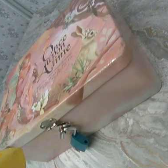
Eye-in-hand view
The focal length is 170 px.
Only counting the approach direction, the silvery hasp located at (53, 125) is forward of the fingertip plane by 9.0 centimeters.
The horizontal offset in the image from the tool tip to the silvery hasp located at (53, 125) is 6.2 centimeters left.
